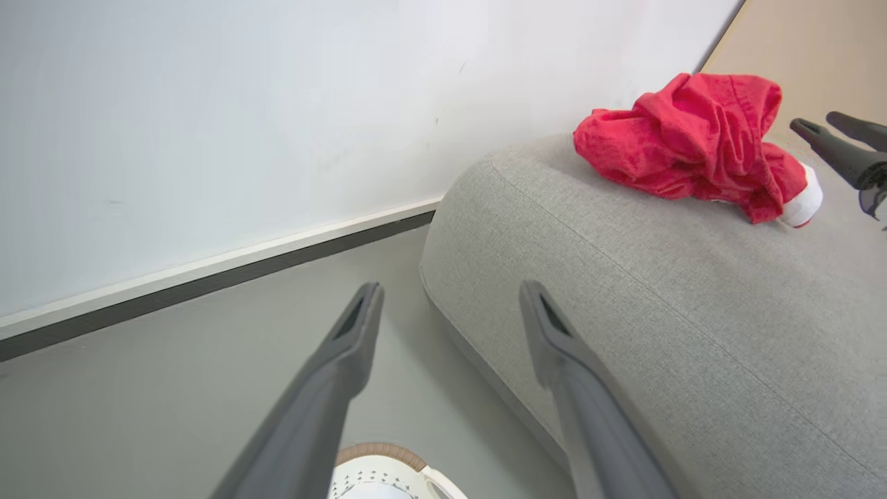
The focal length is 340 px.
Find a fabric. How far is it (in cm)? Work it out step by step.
Location: (679, 147)
Edges: (679, 198), (713, 75)
Apparent size = √((713 − 679)² + (198 − 75)²) = 128 px
Actual size ≈ 13.2 cm
Distance = focal length × actual size / apparent size = 340 × 13.2 / 128 = 35.1 cm
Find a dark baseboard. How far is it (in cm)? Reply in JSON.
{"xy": [109, 316], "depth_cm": 46.7}
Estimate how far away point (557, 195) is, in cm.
37.8
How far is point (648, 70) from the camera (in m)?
1.020
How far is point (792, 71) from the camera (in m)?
0.912
